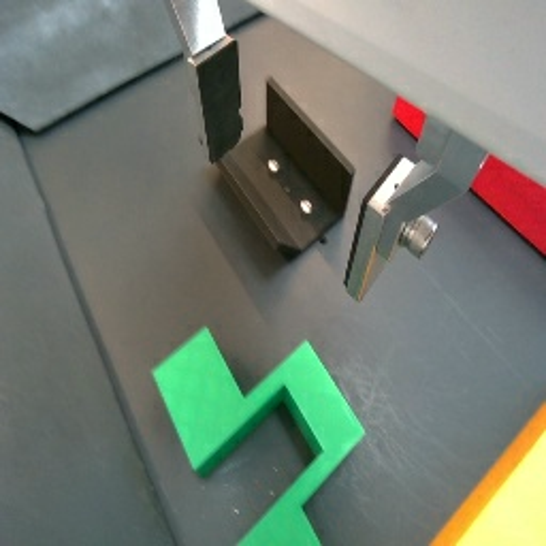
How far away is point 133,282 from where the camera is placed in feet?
0.969

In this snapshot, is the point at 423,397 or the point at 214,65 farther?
the point at 423,397

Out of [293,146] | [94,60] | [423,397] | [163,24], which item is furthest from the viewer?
[163,24]

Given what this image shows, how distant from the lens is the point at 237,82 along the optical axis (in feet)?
0.550

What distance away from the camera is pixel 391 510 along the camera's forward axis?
0.735 feet

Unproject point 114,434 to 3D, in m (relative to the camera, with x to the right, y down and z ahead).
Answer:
(-0.105, 0.083, 0.228)

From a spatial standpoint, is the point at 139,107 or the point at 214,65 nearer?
the point at 214,65

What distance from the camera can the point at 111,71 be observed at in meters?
0.392

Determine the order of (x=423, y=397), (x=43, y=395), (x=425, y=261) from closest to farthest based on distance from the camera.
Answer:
(x=43, y=395)
(x=423, y=397)
(x=425, y=261)

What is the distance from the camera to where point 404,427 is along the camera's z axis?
245 millimetres

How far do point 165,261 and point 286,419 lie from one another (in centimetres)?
15.1

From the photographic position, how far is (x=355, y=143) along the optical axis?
36.3 cm

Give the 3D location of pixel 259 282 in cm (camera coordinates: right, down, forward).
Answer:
(-0.7, 0.7, 29.5)

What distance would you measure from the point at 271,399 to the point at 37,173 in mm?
308

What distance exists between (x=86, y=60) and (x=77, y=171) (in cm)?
10.9

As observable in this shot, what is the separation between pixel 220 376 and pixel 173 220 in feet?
0.466

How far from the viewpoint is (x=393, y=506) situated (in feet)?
0.738

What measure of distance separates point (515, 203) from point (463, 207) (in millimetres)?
41

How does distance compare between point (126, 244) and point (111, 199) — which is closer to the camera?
point (126, 244)

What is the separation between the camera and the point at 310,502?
22.6 centimetres

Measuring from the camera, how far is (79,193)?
337 millimetres

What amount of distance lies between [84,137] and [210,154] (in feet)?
0.881

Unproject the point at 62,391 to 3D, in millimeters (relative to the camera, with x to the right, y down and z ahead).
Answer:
(-138, 60, 224)
